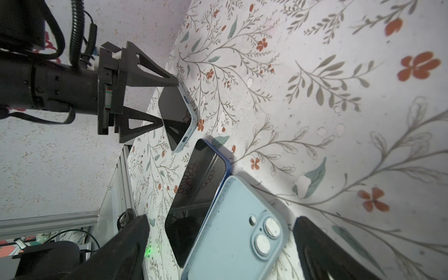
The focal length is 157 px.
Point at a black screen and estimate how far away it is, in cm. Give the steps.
Pixel: (198, 184)
Endpoints: (173, 249), (213, 151)
Span in pixels = √((213 − 173)² + (249 − 151)²) = 106 px
True span ≈ 14.3 cm
Depth = focal length × true span / span in pixels = 157 × 14.3 / 106 = 21.2 cm
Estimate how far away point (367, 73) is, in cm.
10.9
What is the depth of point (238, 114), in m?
0.186
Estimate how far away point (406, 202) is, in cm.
8.7
